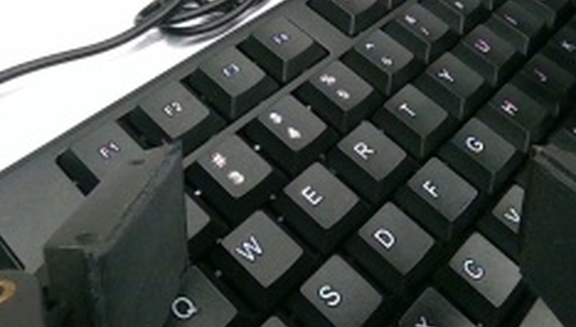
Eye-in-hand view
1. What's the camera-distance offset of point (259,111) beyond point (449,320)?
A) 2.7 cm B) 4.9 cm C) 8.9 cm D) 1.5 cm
A
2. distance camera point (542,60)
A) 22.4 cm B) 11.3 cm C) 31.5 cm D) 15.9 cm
D
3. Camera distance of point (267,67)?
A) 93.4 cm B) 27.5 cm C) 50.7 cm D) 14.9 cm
D
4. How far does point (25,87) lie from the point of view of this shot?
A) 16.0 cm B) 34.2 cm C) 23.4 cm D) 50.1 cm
A
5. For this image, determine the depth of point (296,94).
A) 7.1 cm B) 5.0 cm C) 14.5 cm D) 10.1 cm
C
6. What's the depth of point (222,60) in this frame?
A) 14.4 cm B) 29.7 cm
A
